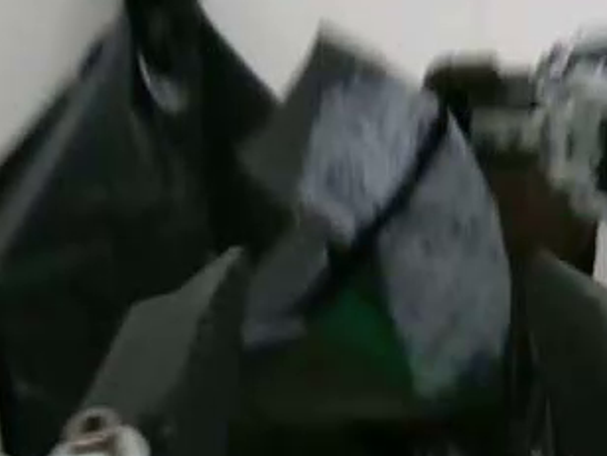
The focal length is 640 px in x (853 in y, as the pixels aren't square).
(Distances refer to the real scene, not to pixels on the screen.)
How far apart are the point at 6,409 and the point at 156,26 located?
227 millimetres

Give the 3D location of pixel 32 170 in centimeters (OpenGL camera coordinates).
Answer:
(-17.4, 2.7, -42.7)

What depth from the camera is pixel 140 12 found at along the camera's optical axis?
481 millimetres

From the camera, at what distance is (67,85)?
18.29 inches

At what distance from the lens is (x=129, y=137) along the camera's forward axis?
472mm

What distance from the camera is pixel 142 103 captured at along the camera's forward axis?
0.481m

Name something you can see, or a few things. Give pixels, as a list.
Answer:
- bag (379, 332)

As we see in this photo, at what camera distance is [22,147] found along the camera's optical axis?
44.1 cm

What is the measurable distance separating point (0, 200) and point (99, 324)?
0.289 ft

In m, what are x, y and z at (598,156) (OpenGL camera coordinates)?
(0.112, 0.020, -0.239)

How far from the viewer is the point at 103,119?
0.459m

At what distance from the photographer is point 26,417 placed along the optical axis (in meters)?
0.418

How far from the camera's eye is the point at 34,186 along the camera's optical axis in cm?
42.4
